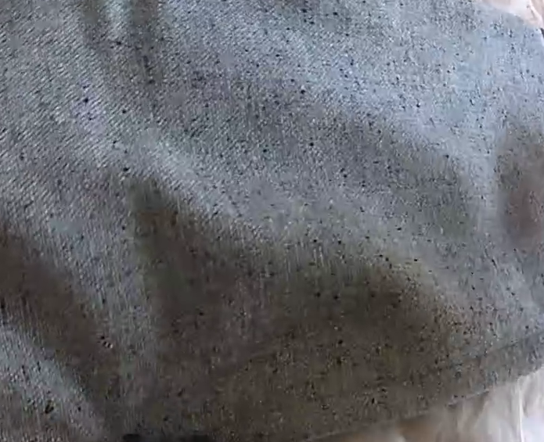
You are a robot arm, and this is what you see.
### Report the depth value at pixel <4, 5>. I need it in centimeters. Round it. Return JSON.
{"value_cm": 16}

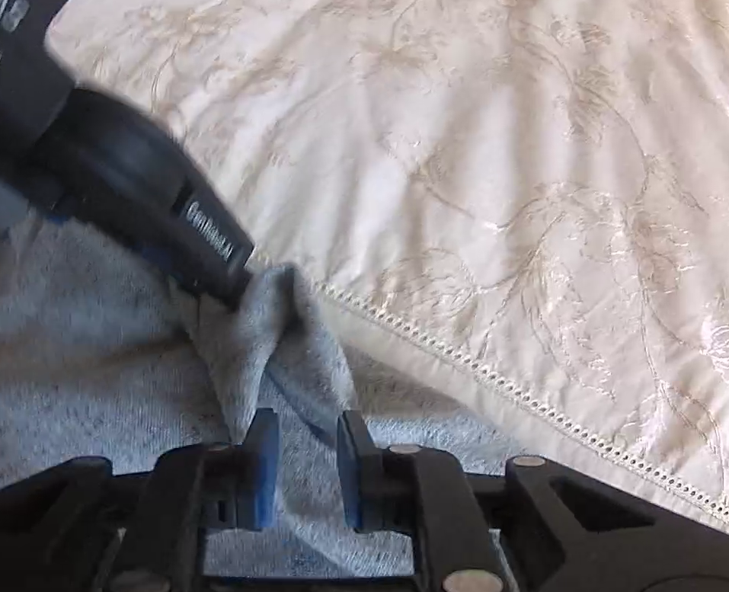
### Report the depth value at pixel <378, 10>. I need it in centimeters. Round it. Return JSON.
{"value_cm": 40}

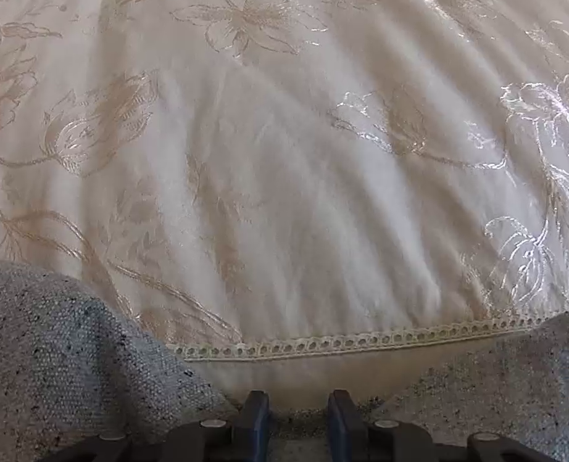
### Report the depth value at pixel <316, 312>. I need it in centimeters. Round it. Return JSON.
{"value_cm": 16}

